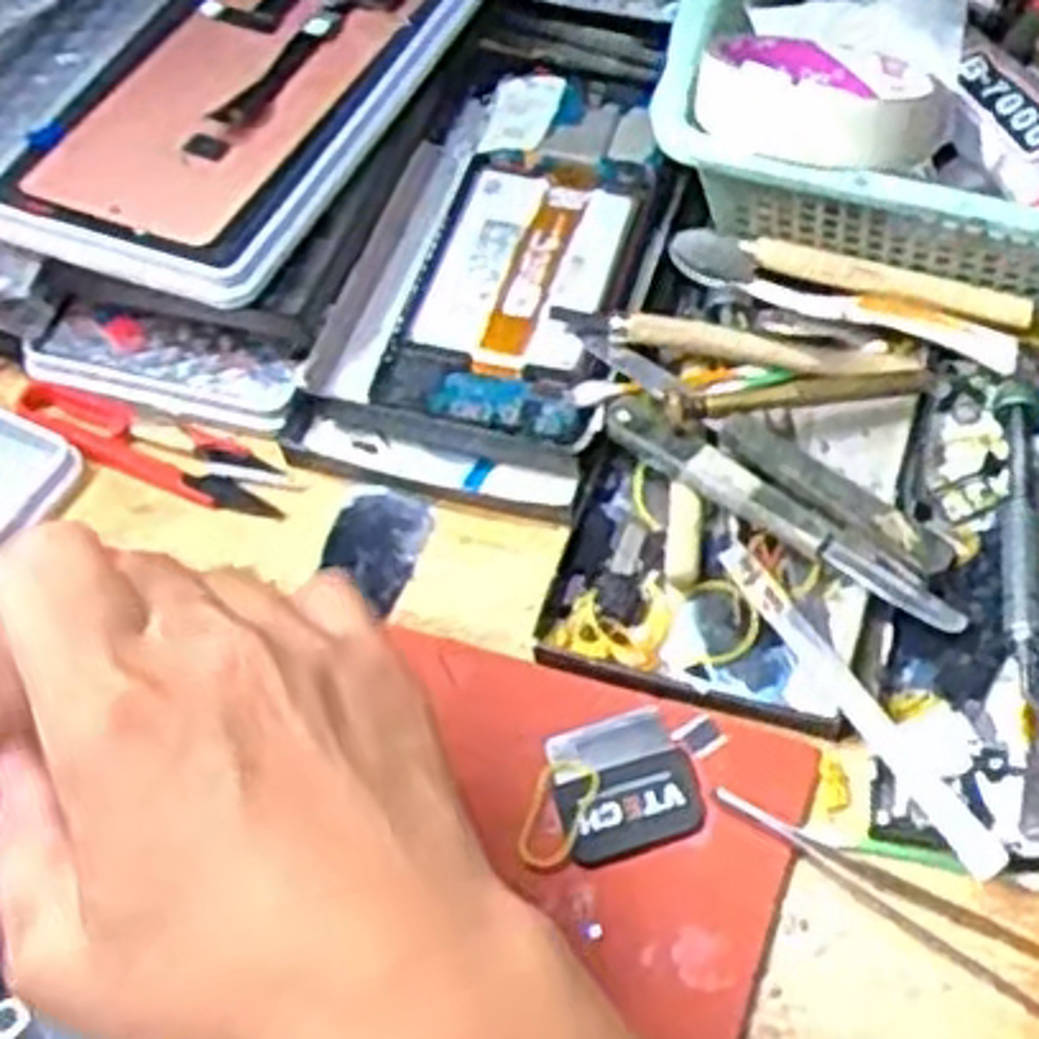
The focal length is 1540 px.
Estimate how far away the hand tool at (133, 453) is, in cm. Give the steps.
Opposite edges: (20, 393), (282, 484)
True size across the line of sight ≈ 9.3 cm
Size in pixels = √((282 - 20)² + (484 - 393)²) = 277 px
Depth = focal length × true size / size in pixels = 1540 × 9.3 / 277 = 51.7 cm
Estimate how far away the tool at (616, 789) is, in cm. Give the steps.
Opposite edges: (551, 807), (694, 762)
True size across the line of sight ≈ 4.4 cm
Size in pixels = √((694 - 551)² + (807 - 762)²) = 150 px
Depth = focal length × true size / size in pixels = 1540 × 4.4 / 150 = 45.2 cm
